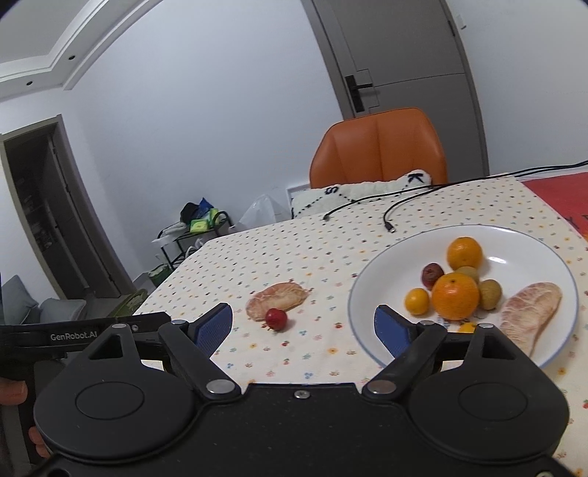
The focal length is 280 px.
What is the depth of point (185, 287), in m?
0.460
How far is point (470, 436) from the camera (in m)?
0.035
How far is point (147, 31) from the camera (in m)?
1.423
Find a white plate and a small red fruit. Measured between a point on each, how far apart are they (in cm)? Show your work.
White plate: pixel (517, 260), depth ≈ 21.5 cm
Small red fruit: pixel (276, 318), depth ≈ 28.1 cm
Difference in the image plane ≈ 25.2 cm
Depth difference = 28.1 − 21.5 = 6.6 cm
Straight-line distance = √(difference in the image plane² + depth difference²) = √(25.2² + 6.6²) = 26.0 cm
